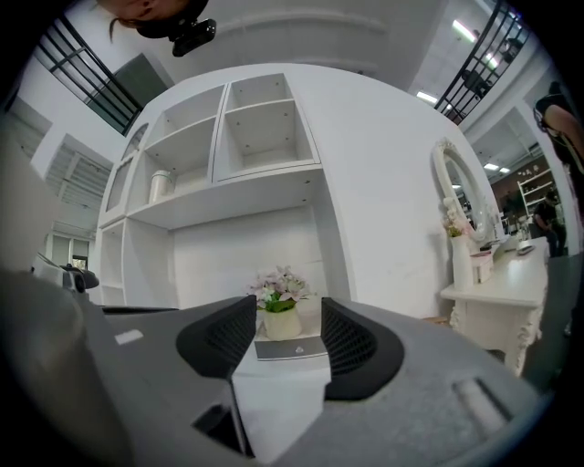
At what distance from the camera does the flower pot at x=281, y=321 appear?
Roughly 0.310 m from the viewpoint.
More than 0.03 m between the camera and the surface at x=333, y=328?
yes
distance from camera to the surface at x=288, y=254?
Looks like 0.520 m.
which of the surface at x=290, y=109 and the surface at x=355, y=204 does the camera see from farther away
The surface at x=355, y=204 lies farther out.
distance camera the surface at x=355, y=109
That's 0.650 m.
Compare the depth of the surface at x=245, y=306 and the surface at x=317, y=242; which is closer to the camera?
I'd say the surface at x=245, y=306.
